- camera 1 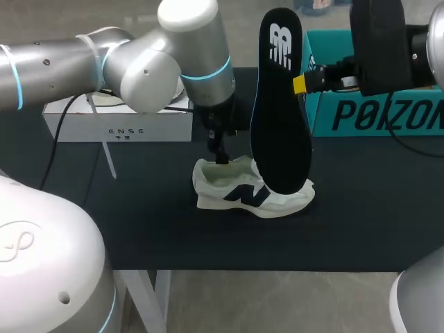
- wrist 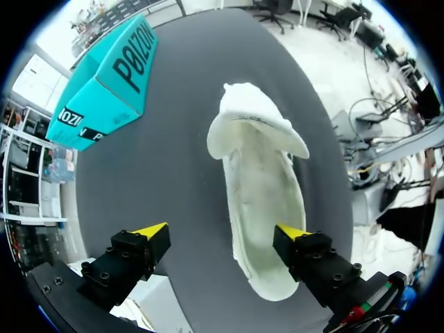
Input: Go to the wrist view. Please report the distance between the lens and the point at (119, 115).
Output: 24.0 centimetres
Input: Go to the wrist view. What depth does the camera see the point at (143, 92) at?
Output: 28.0 centimetres
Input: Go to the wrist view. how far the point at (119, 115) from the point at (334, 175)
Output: 44.4 centimetres
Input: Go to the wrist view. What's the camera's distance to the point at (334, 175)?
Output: 20.8 centimetres
